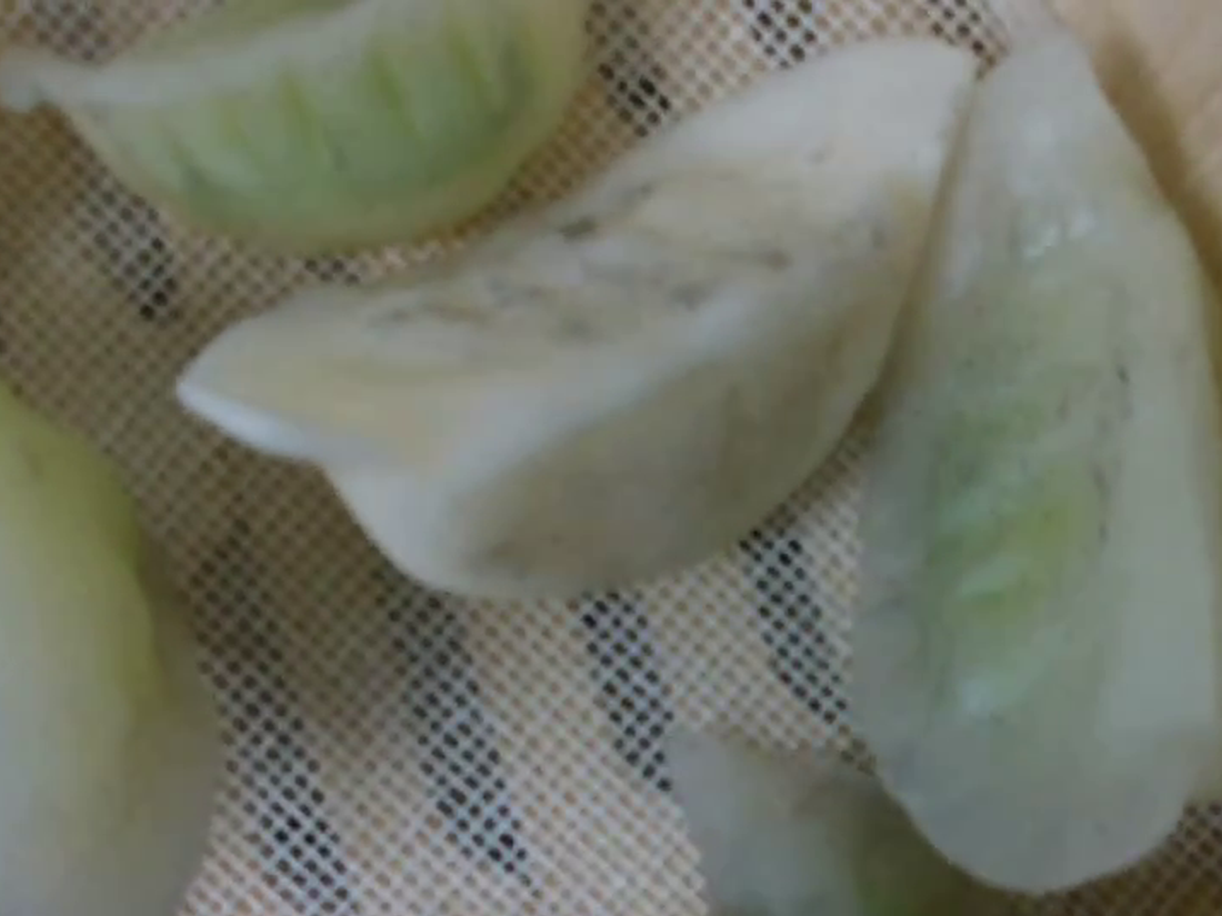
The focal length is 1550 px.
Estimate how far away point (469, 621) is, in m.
0.122
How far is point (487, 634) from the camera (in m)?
0.122
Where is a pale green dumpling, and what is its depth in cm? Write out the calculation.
Pixel: (318, 122)
Edges: (76, 126), (556, 126)
Size in the image = 556 - 76 = 480 px
Physical size ≈ 3.2 cm
Distance from the camera = focal length · physical size / size in the image = 1550 · 3.2 / 480 = 10.3 cm
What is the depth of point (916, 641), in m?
0.110
